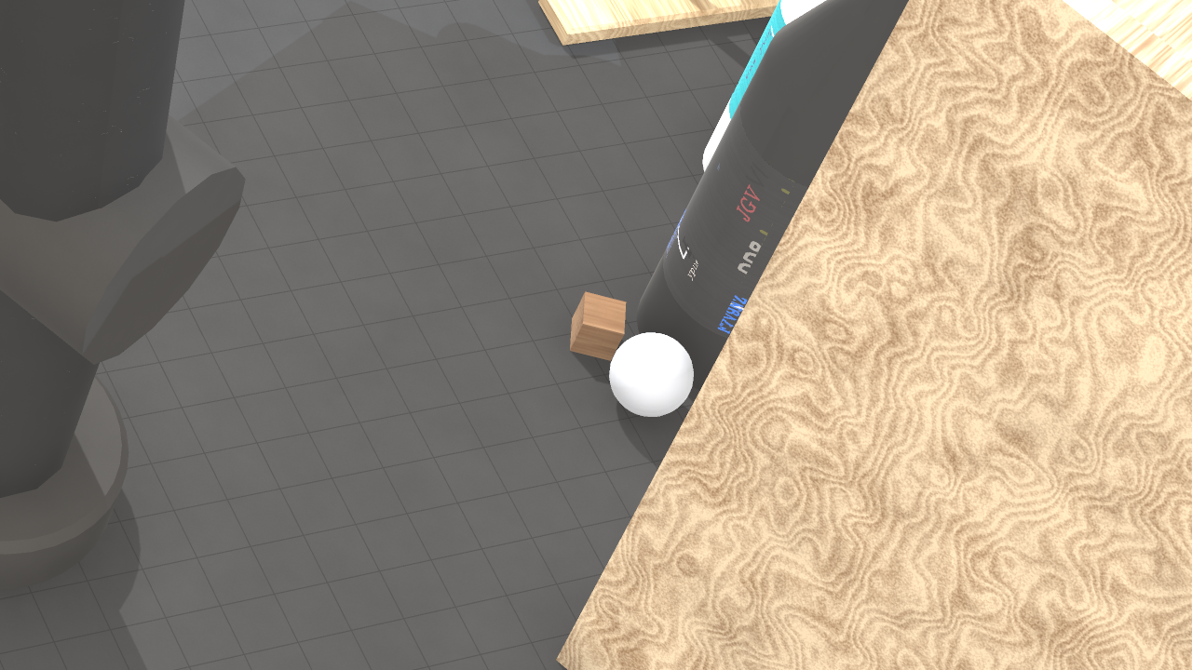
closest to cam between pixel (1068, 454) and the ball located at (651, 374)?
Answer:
pixel (1068, 454)
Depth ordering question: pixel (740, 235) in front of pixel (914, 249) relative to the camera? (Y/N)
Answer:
N.
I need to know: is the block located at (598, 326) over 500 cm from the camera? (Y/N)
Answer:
N.
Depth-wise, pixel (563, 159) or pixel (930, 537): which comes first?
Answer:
pixel (930, 537)
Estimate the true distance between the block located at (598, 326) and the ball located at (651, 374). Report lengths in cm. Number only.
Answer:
4
